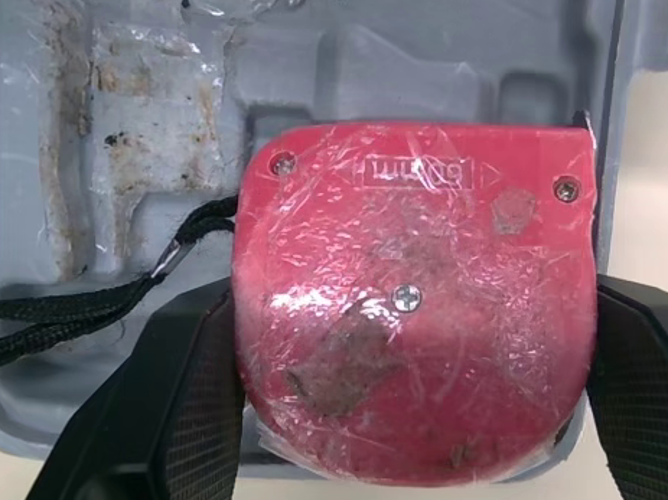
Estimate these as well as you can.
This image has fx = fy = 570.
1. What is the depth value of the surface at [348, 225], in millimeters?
~87 millimeters.
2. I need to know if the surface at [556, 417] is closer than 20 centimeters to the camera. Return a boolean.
True
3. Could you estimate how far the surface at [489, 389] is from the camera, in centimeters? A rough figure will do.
~8 centimeters.
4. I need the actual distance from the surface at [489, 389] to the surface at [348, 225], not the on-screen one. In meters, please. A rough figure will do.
~0.03 meters.
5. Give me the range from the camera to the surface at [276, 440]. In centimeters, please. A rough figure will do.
~9 centimeters.
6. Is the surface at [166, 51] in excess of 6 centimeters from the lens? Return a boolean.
True
